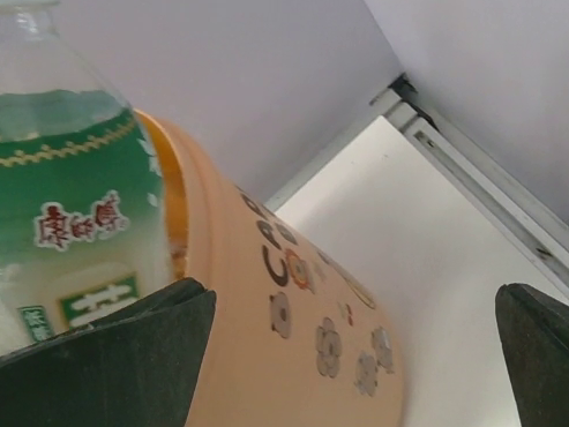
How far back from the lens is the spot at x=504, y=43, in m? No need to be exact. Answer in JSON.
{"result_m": 0.28}
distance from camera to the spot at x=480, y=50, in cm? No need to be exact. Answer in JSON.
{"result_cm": 31}
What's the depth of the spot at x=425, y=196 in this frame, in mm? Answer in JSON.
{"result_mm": 431}
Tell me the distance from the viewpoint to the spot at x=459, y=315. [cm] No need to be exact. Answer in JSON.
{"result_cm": 37}
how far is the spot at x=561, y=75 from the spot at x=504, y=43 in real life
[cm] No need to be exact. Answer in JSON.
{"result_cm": 4}
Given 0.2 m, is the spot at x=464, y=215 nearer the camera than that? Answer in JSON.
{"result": false}
